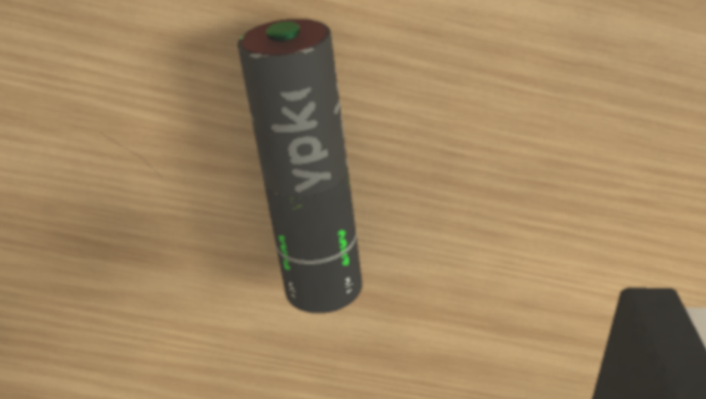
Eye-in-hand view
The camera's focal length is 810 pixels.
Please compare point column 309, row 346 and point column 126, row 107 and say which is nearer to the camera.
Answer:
point column 126, row 107
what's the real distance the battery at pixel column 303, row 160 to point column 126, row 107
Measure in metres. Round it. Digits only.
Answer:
0.03
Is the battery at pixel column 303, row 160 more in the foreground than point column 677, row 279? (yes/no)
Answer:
Yes.
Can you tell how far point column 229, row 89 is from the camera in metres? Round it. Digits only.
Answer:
0.13
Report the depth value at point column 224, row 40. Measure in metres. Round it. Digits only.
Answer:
0.13
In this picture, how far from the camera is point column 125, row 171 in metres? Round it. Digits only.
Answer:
0.14
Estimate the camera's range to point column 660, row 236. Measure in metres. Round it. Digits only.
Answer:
0.15
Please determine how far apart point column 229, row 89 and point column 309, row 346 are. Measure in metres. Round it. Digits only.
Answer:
0.06
